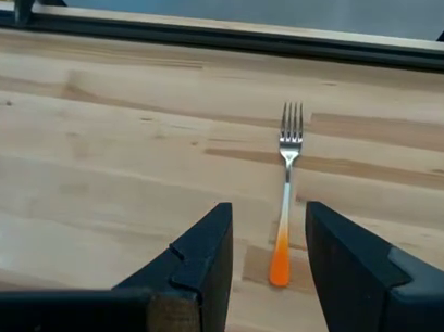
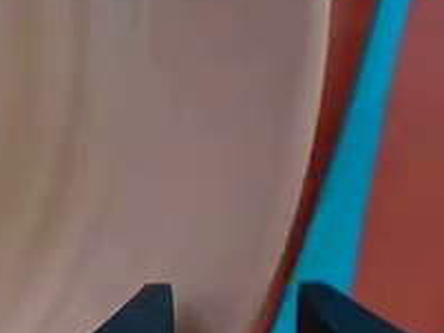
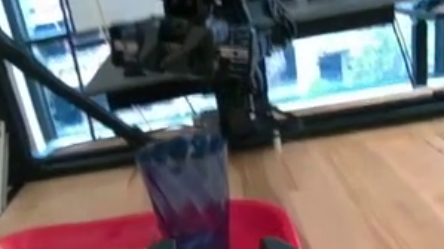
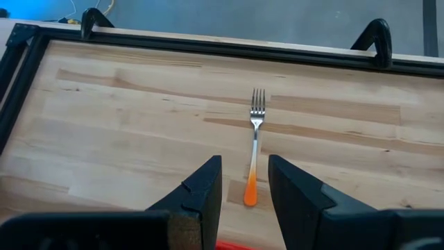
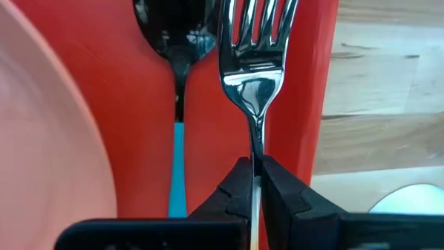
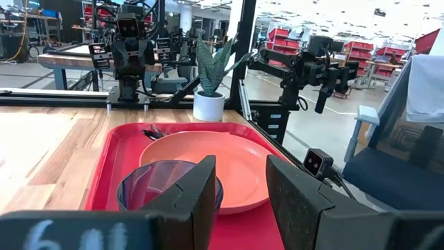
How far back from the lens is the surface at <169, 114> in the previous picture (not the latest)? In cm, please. 13.3 cm
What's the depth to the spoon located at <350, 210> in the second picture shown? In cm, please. 13.2 cm
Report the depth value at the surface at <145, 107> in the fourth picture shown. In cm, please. 45.2 cm
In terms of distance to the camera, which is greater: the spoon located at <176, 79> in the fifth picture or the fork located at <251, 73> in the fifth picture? the spoon
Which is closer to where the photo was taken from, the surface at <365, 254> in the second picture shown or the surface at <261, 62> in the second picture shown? the surface at <261, 62> in the second picture shown
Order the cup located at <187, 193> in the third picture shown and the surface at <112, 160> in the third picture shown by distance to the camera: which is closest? the cup located at <187, 193> in the third picture shown
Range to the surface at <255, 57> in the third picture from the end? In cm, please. 45.1 cm
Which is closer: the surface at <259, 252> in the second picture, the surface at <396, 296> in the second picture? the surface at <259, 252> in the second picture
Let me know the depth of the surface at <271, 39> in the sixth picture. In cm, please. 443.7 cm
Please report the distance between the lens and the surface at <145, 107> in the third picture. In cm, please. 109.3 cm
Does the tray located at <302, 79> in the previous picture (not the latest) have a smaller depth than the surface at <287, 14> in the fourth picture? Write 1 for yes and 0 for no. 1
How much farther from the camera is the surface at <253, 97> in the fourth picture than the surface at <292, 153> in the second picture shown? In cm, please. 32.4 cm
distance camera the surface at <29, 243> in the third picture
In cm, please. 53.1 cm
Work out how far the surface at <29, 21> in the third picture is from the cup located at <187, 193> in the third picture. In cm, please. 333.9 cm
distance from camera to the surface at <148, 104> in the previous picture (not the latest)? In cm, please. 13.0 cm
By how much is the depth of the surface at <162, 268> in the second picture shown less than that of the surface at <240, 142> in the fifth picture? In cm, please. 3.0 cm
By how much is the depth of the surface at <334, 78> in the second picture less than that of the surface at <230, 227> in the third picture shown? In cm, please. 40.5 cm
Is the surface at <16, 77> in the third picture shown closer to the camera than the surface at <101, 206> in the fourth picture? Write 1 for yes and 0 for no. 0
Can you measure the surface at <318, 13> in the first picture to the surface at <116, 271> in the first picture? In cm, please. 138.0 cm
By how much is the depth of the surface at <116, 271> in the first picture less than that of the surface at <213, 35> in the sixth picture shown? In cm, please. 379.7 cm
